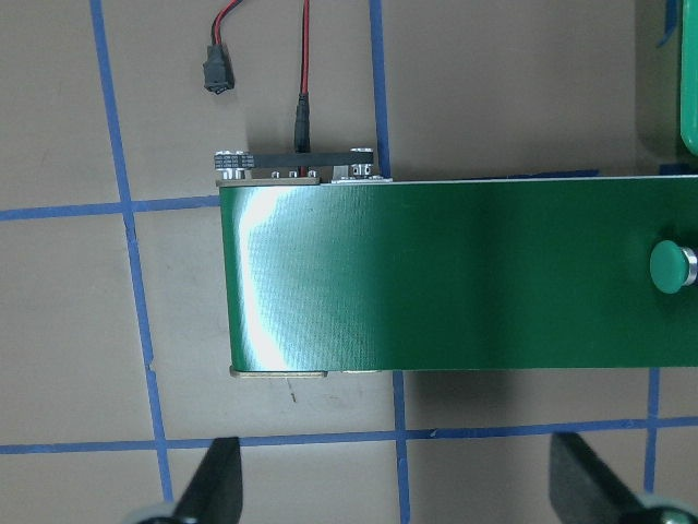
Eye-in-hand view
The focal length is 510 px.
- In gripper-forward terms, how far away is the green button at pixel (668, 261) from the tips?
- about 21.3 cm
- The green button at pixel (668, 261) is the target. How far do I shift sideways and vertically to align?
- right 21.5 cm, up 3.6 cm
